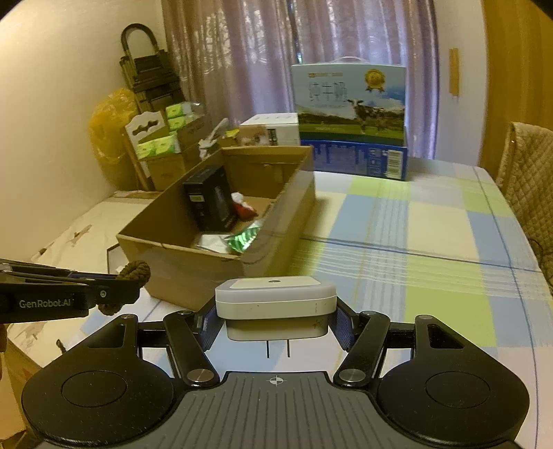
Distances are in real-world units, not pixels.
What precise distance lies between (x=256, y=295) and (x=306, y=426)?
0.071m

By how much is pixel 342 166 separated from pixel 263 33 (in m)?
1.326

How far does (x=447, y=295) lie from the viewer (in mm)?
322

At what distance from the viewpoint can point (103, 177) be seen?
145.4 cm

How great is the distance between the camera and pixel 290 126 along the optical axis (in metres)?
0.645

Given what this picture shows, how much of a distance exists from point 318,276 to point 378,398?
1.164 feet

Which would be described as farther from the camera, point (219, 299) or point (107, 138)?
point (107, 138)

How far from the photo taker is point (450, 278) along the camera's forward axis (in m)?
0.345

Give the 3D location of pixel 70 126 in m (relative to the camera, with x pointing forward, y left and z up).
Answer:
(1.126, 1.294, 0.709)

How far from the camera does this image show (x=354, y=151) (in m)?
0.607

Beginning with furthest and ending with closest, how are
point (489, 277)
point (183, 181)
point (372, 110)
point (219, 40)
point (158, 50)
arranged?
point (158, 50) → point (219, 40) → point (372, 110) → point (183, 181) → point (489, 277)

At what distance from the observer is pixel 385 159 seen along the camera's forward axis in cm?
58.2

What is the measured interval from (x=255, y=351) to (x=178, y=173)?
1.187m

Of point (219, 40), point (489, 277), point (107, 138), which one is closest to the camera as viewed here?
point (489, 277)

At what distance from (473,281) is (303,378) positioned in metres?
0.418

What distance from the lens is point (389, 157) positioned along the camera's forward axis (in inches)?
22.60

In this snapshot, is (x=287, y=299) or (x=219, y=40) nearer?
(x=287, y=299)

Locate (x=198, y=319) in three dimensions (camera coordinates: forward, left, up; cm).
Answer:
(10.1, 3.2, -3.4)

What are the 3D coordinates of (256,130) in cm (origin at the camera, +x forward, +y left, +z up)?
(68.5, 5.4, 30.7)

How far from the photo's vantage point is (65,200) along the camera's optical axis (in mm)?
1233

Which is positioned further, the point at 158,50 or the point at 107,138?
the point at 158,50

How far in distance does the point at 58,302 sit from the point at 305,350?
0.275m

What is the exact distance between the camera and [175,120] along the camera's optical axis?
4.622ft
